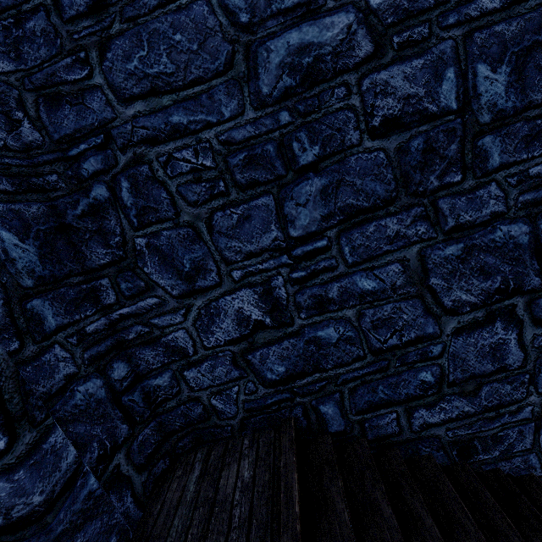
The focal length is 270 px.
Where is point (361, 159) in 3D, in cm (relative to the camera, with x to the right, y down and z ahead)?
(87, -108, 262)

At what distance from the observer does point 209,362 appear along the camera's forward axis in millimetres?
3123

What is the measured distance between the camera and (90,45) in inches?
99.0

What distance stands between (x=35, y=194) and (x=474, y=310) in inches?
180

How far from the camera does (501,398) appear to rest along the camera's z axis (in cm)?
306

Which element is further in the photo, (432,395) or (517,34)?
(432,395)

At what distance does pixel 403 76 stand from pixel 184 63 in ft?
6.61

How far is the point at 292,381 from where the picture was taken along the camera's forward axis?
3.13 m

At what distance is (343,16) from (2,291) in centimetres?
365

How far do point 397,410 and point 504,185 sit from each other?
2622 mm

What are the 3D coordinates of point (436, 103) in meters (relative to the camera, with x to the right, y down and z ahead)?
(1.52, -1.54, 2.50)

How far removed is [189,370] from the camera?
3152mm

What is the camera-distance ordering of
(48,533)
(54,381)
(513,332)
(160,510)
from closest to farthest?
(48,533), (54,381), (160,510), (513,332)

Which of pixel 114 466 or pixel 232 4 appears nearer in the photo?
pixel 232 4

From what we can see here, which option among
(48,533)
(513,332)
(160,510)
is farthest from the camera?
(513,332)

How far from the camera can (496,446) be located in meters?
3.19

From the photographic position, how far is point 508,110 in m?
2.48

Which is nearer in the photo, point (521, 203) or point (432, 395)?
point (521, 203)

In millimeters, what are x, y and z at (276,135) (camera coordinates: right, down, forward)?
(53, -1307, 2605)

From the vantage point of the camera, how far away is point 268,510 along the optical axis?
2.21 m

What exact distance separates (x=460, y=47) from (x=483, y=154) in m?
0.96

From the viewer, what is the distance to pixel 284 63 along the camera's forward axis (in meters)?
2.48

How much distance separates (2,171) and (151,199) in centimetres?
124
